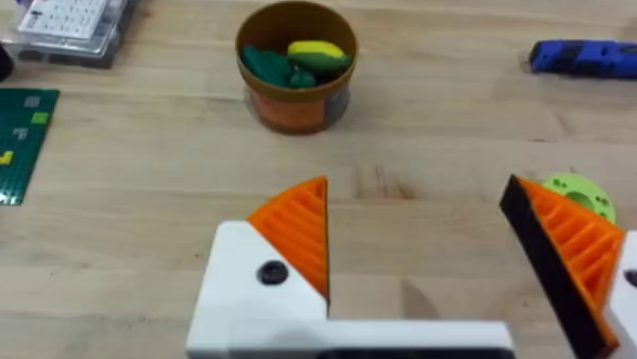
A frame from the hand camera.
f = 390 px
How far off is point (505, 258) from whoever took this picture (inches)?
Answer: about 18.6 in
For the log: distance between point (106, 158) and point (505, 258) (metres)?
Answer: about 0.479 m
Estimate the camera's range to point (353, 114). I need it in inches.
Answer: about 21.0 in
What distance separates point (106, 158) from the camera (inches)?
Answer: about 17.6 in
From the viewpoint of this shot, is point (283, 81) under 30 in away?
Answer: yes
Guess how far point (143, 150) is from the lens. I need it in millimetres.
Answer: about 453 mm
